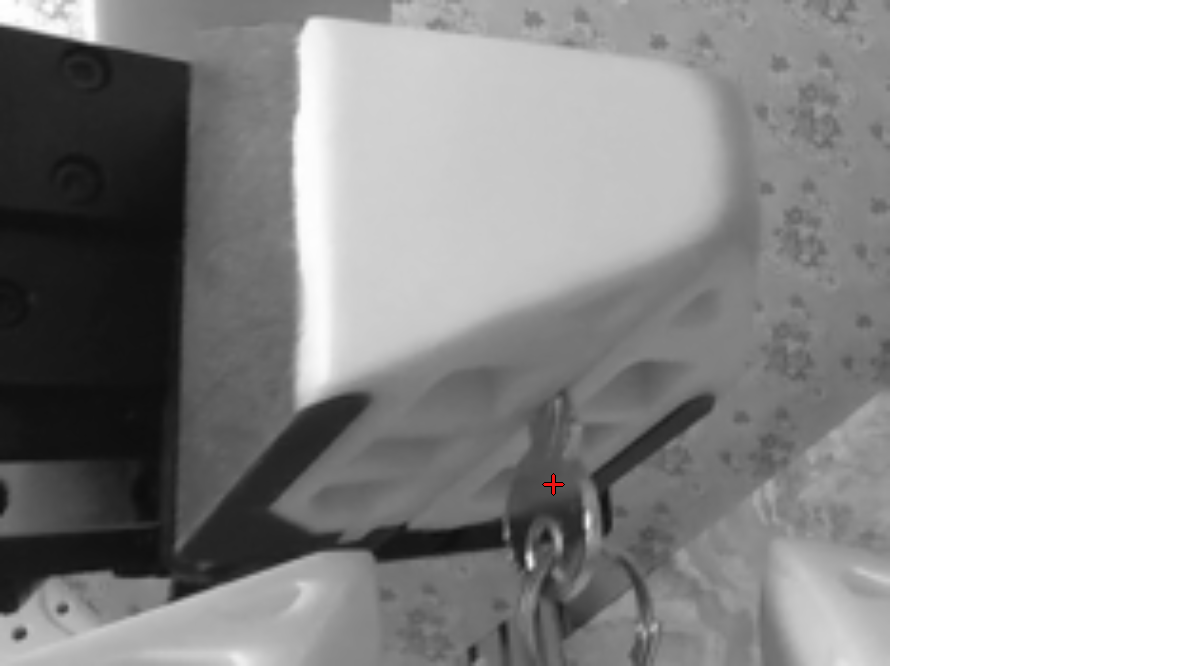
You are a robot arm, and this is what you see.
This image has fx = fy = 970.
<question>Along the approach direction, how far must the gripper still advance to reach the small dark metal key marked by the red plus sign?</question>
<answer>Roughly 0.01 meters</answer>
